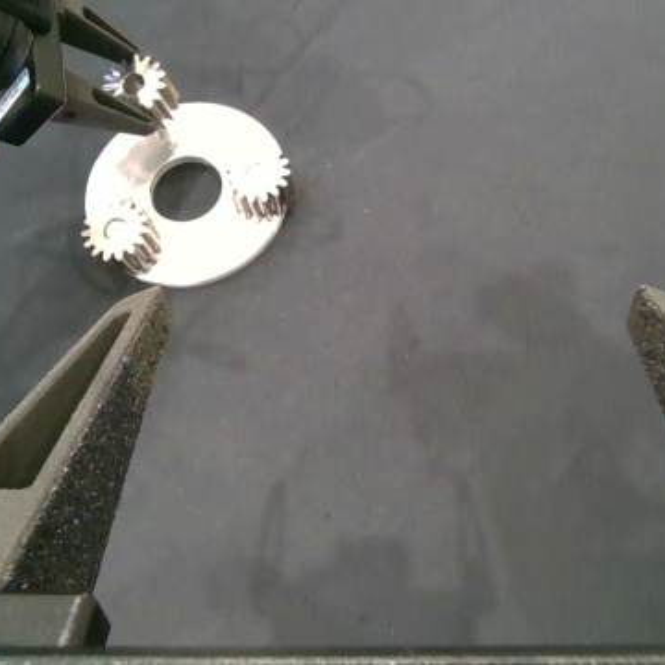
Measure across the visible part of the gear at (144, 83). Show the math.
Actual span ~ 3.0 cm
Edges: (134, 104), (156, 62)
Apparent span = sqrt((156 - 134)**2 + (104 - 62)**2) = 47 px
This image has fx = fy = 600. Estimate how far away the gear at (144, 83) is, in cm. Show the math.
Distance from the camera = focal length * actual span / apparent span = 600 * 3.0 / 47 = 38.3 cm
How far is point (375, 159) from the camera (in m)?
0.41
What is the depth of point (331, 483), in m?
0.35
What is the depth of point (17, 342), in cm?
38.3
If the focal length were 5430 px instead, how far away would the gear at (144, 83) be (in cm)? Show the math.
Distance from the camera = focal length * actual span / apparent span = 5430 * 3.0 / 47 = 346.6 cm
